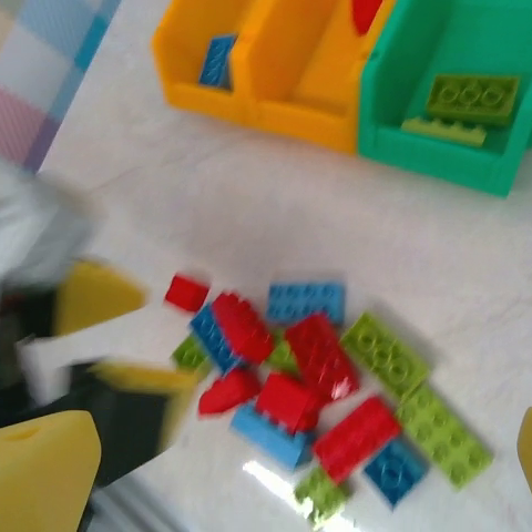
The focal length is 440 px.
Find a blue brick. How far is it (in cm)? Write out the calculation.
Location: (397, 468)
Endpoints: (378, 488), (414, 452)
Size in pixels = sqrt((414 - 378)^2 + (488 - 452)^2) = 51 px
Physical size: about 3.5 cm
Distance from the camera = focal length * physical size / size in pixels = 440 * 3.5 / 51 = 30.2 cm
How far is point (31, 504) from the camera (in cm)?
7.2
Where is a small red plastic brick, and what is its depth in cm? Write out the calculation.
Location: (369, 427)
Endpoints: (322, 465), (389, 411)
Size in pixels = sqrt((389 - 322)^2 + (465 - 411)^2) = 86 px
Physical size: about 6.4 cm
Distance from the camera = focal length * physical size / size in pixels = 440 * 6.4 / 86 = 32.7 cm
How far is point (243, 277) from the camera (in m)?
0.411
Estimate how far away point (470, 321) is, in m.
0.317
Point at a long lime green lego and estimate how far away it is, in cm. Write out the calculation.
Location: (439, 432)
Endpoints: (425, 452), (460, 420)
Size in pixels = sqrt((460 - 425)^2 + (452 - 420)^2) = 47 px
Physical size: about 3.3 cm
Distance from the camera = focal length * physical size / size in pixels = 440 * 3.3 / 47 = 30.9 cm
